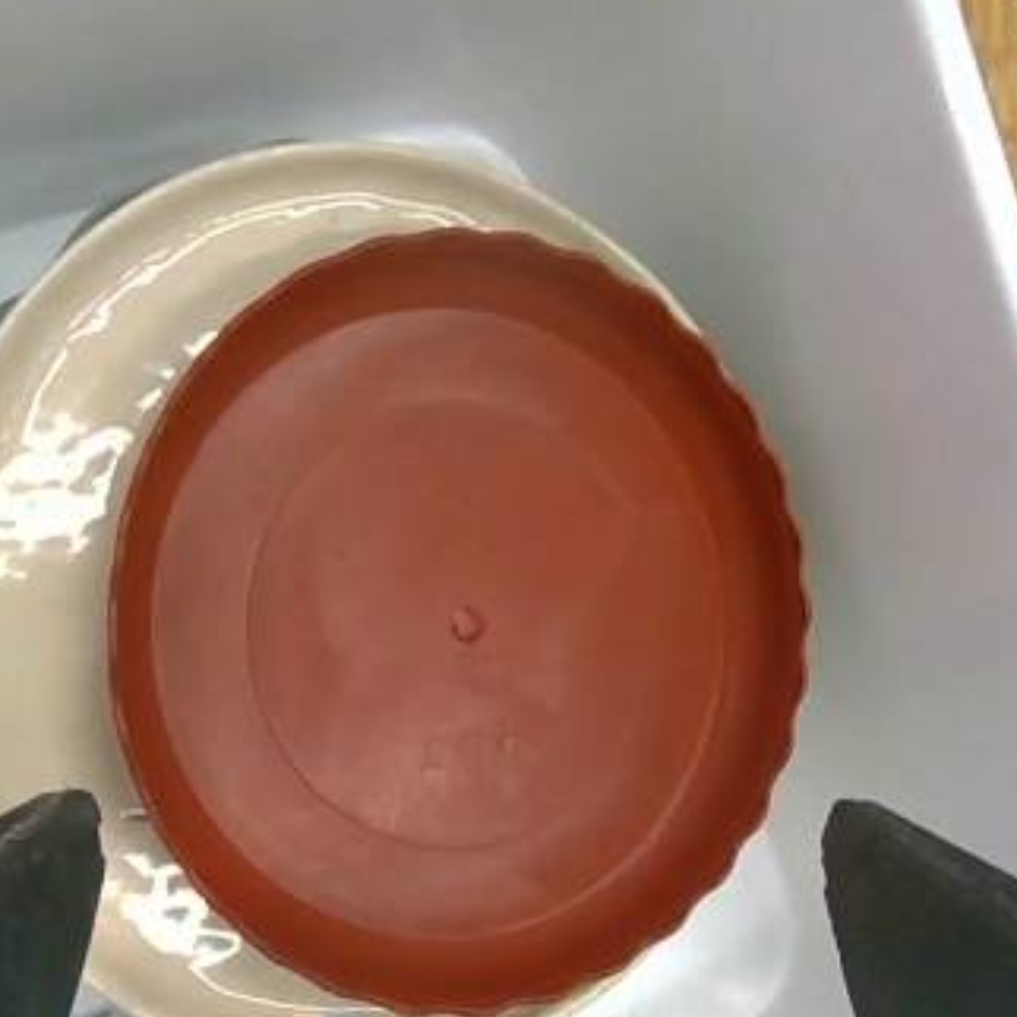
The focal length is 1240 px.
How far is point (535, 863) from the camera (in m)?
0.30
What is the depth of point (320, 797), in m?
0.28
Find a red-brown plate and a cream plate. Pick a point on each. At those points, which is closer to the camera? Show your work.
Red-brown plate: pixel (456, 595), depth ≈ 29.2 cm
Cream plate: pixel (58, 405), depth ≈ 25.1 cm
Compare the depths: 25.1 < 29.2
Closer to the camera: cream plate
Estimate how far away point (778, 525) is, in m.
0.31
